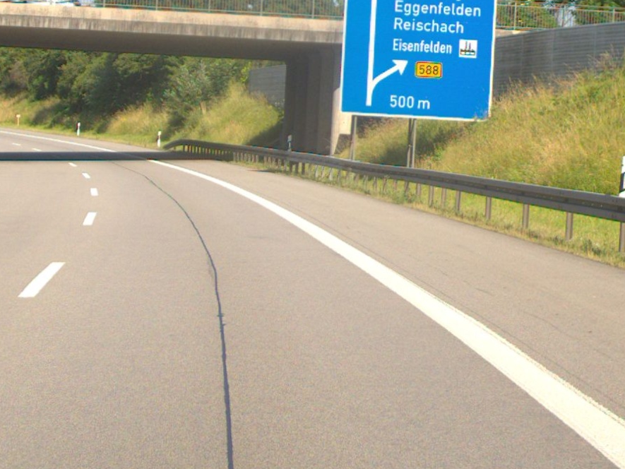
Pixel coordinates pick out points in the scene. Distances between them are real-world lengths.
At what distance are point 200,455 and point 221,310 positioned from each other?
29.1 ft

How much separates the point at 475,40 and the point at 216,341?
5889 cm

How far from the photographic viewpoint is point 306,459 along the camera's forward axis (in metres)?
11.3

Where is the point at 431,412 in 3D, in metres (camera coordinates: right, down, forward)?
(0.64, 0.96, 13.14)

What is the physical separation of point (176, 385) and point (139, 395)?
0.56 meters

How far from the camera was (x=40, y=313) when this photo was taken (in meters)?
20.2

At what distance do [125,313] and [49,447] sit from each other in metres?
8.39

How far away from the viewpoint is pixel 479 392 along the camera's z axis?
1413 centimetres

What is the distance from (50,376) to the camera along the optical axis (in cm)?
1502

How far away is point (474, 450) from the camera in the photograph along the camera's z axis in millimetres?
11556

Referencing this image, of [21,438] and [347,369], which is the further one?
[347,369]

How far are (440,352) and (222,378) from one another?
7.35 ft

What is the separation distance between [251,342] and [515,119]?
55922 millimetres

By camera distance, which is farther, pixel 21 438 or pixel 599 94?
pixel 599 94

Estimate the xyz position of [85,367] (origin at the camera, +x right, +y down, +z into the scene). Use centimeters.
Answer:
(-147, 86, 1569)

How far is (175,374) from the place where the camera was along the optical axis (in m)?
15.1

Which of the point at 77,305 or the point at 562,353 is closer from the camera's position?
the point at 562,353

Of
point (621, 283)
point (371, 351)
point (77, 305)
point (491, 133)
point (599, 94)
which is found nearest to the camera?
point (371, 351)

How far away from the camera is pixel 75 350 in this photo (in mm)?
16849

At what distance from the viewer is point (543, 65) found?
78888 millimetres

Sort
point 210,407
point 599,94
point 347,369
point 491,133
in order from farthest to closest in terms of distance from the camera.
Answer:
point 491,133 → point 599,94 → point 347,369 → point 210,407

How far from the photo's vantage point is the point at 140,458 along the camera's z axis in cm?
1134

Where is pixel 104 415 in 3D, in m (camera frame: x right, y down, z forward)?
(-1.11, 0.97, 13.00)
